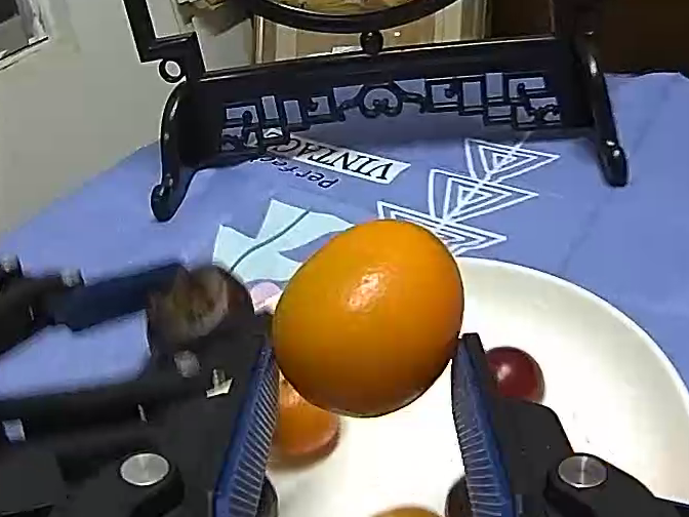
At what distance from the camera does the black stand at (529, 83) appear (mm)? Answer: roughly 513 mm
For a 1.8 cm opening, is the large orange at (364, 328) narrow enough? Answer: no
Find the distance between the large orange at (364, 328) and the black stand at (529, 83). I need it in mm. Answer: roughly 444 mm
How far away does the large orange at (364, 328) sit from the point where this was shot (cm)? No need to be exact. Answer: roughly 11 cm
